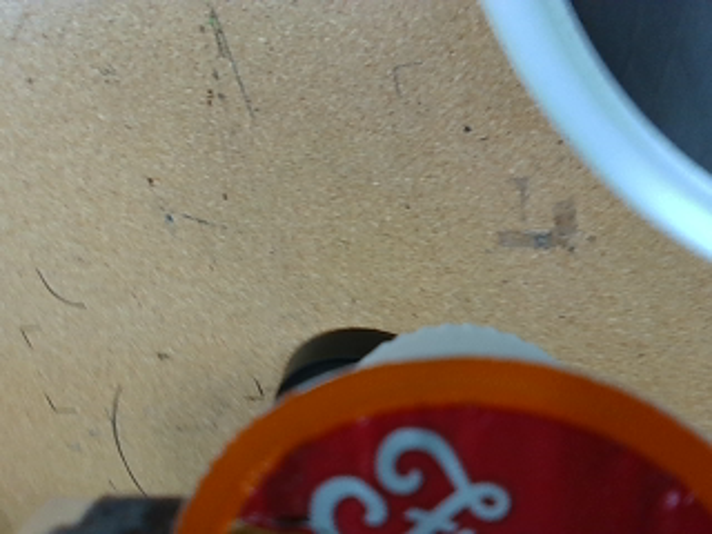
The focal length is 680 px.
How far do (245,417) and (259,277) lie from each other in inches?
5.30

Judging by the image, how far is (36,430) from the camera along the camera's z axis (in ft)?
1.86

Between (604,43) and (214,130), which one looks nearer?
(604,43)

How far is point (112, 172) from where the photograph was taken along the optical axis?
41.8 cm

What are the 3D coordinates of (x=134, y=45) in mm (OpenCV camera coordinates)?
(-126, -119, 371)

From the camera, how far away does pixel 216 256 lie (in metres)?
0.44

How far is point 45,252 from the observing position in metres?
0.46

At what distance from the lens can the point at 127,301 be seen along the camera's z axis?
1.556ft

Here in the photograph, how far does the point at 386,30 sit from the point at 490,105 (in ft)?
0.22

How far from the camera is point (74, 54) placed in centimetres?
37.9

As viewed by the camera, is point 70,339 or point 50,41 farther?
point 70,339

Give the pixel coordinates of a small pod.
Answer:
[457, 457]

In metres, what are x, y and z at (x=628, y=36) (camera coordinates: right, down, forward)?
(0.063, -0.055, 0.165)

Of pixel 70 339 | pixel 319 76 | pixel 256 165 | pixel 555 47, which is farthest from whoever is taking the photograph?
pixel 70 339

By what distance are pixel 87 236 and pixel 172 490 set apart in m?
0.25

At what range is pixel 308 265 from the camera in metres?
0.43

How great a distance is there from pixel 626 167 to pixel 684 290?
0.868 feet

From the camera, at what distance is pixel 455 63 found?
350mm

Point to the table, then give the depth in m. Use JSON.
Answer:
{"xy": [201, 201], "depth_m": 0.420}
